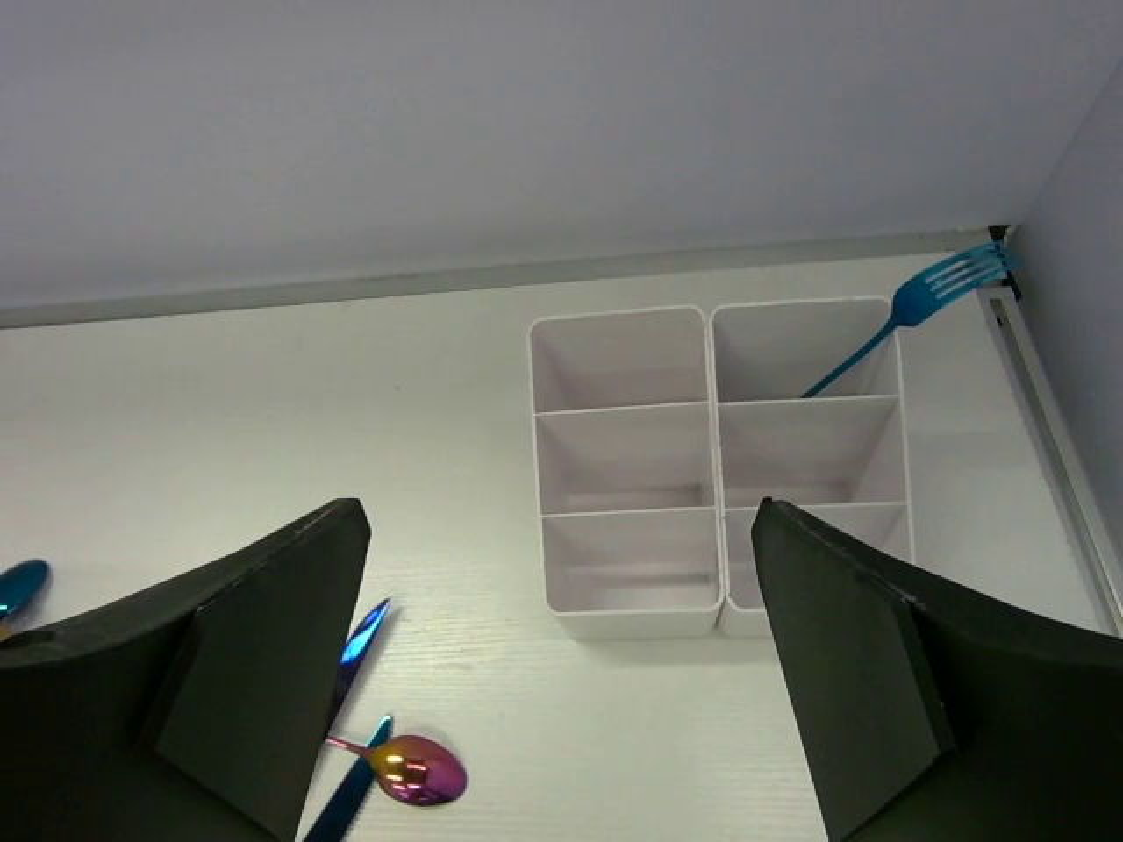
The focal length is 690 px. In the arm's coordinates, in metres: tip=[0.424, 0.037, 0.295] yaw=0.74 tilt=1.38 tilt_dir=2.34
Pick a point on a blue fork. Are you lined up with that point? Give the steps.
Blue fork: at (960, 272)
Where the gripper would land if lowered straight down: (620, 707)
Offset right in the image ≈ 0.178 m
Offset up in the image ≈ 0.172 m
Image right, in the arm's axes = (cos(yaw), sin(yaw)) = (cos(0.74), sin(0.74)) = (0.738, 0.674)
Image up, in the arm's axes = (-sin(yaw), cos(yaw)) = (-0.674, 0.738)
Move = offset right · image right + offset up · image up = 0.178 · (0.738, 0.674) + 0.172 · (-0.674, 0.738) = (0.015, 0.247) m
New position = tip + move = (0.424, 0.037) + (0.015, 0.247) = (0.439, 0.284) m
Length of the move = √(0.015² + 0.247²) = 0.247 m
Lined up (within 0.02 m)? 0.247 ≥ 0.02, so no
